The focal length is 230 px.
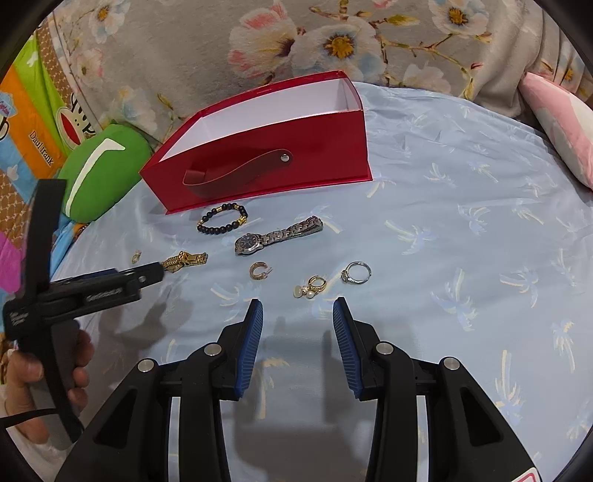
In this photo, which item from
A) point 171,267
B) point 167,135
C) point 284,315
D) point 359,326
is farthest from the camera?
point 167,135

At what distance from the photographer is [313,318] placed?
164 millimetres

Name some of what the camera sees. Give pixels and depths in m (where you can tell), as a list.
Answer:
- pearl earring (313, 286): 0.182 m
- red open box (326, 148): 0.238 m
- black bead bracelet (222, 219)
- pink pillow (560, 122)
- gold watch (185, 260): 0.235 m
- floral blanket (334, 41)

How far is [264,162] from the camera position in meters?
0.25

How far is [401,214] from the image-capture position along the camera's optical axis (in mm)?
216

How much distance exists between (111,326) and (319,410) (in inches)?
9.99

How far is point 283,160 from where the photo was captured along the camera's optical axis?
0.25 metres

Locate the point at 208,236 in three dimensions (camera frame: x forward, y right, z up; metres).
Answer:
(0.264, -0.108, 0.015)

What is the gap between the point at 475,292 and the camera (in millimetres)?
140

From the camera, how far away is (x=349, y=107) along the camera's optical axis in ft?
1.24

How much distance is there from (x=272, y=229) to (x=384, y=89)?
39.9cm

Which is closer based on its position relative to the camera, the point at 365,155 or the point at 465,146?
the point at 365,155

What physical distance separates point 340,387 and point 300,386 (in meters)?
0.03

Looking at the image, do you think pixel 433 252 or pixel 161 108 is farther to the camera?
pixel 161 108

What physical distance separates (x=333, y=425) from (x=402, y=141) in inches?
14.95

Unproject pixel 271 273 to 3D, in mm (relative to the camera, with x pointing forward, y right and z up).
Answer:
(203, -23, -22)

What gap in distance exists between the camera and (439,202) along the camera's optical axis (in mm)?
214

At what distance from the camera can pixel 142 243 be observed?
0.30 metres
